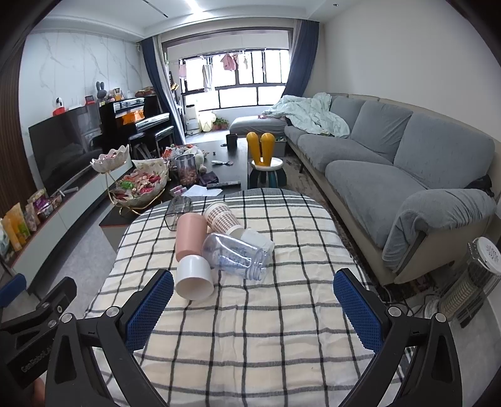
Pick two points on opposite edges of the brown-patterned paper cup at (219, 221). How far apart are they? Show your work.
True span ≈ 6.2 cm
Edge pixels: (211, 228), (232, 213)
Span in pixels = √((232 - 211)² + (228 - 213)²) = 26 px
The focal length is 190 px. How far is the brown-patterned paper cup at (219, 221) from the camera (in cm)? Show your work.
Distance = focal length · true span / span in pixels = 190 · 6.2 / 26 = 45.3 cm
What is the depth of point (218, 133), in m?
3.969
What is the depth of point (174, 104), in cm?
292.4
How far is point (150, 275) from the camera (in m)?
0.366
